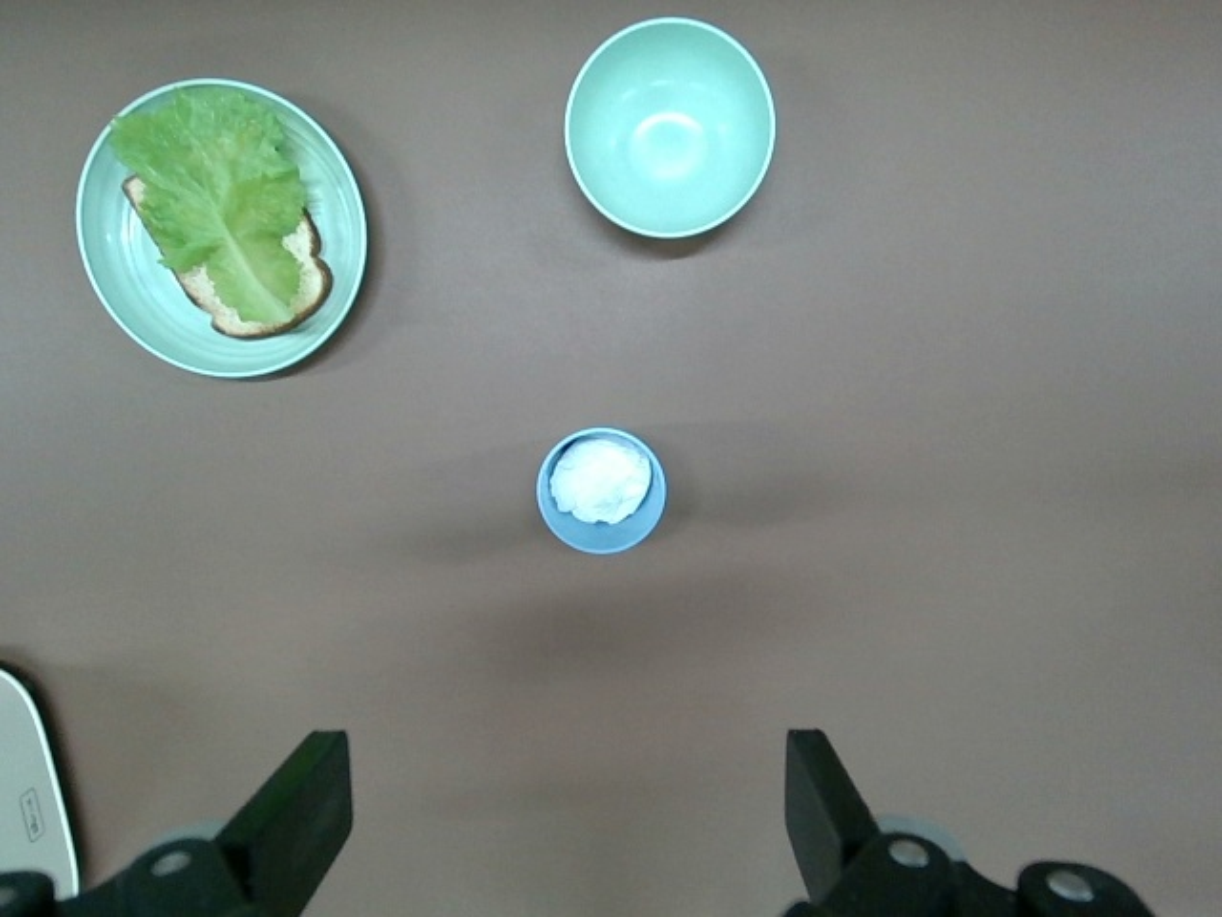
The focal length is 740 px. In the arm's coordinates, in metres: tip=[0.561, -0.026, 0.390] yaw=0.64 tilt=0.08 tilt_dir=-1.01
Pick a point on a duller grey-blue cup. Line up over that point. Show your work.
Duller grey-blue cup: pixel (600, 490)
Going straight down, the gripper lands at: (606, 464)
Error right in the picture ≈ -0.005 m
Error up in the picture ≈ -0.018 m
Picture right, in the arm's axes = (cos(yaw), sin(yaw)) = (cos(0.64), sin(0.64)) = (0.802, 0.597)
Picture up, in the arm's axes = (-sin(yaw), cos(yaw)) = (-0.597, 0.802)
Move = error right × picture right + error up × picture up = -0.005 × (0.802, 0.597) + (-0.018) × (-0.597, 0.802) = (0.007, -0.017) m
Goal = tip + move = (0.561, -0.026) + (0.007, -0.017) = (0.568, -0.043) m
Length of the move = √(0.007² + (-0.017)²) = 0.018 m
Already lined up (within 0.02 m)? 0.018 < 0.02, so yes
